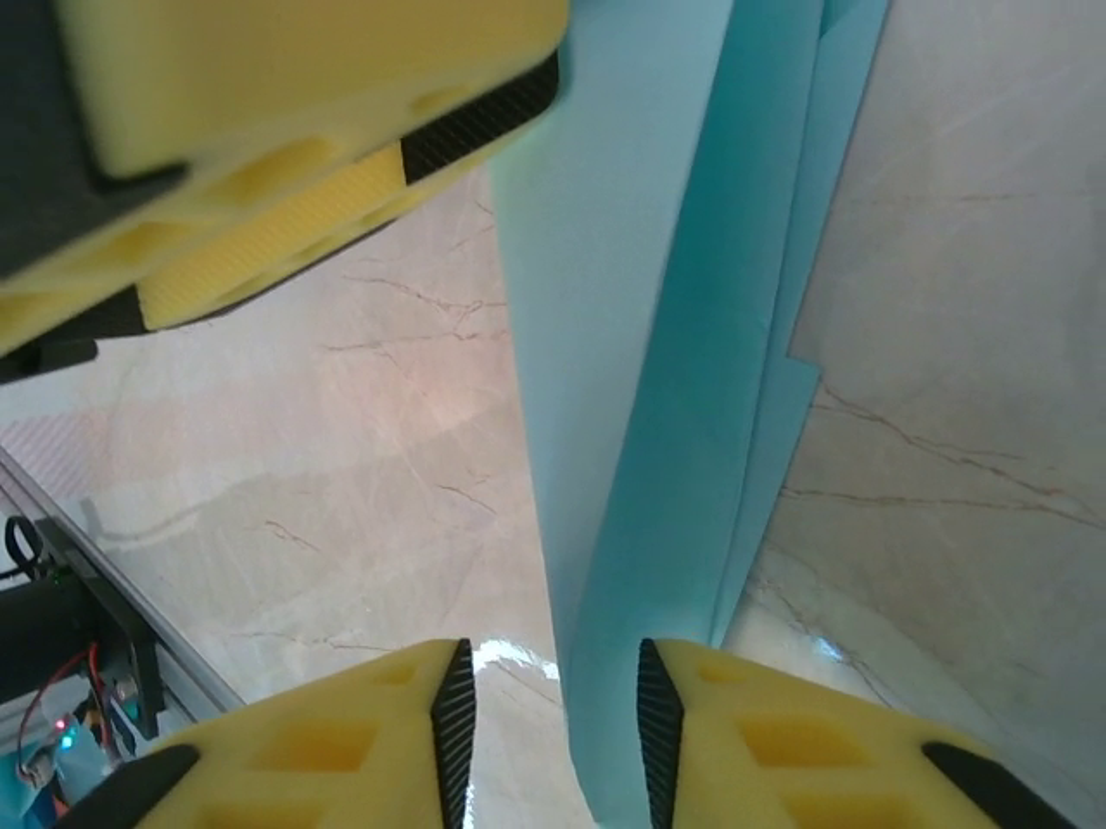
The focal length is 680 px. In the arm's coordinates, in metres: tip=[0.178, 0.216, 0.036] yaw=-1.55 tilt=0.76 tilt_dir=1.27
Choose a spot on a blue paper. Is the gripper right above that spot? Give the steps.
Blue paper: at (766, 482)
Going straight down, the gripper lands at: (666, 598)
Offset right in the image ≈ 0.015 m
Offset up in the image ≈ 0.024 m
Image right, in the arm's axes = (cos(yaw), sin(yaw)) = (cos(-1.55), sin(-1.55)) = (0.021, -1.000)
Image up, in the arm's axes = (-sin(yaw), cos(yaw)) = (1.000, 0.021)
Move = offset right × image right + offset up × image up = 0.015 × (0.021, -1.000) + 0.024 × (1.000, 0.021) = (0.024, -0.014) m
New position = tip + move = (0.178, 0.216) + (0.024, -0.014) = (0.202, 0.202) m
Length of the move = √(0.024² + (-0.014)²) = 0.028 m
Lined up (within 0.02 m)? 0.028 ≥ 0.02, so no
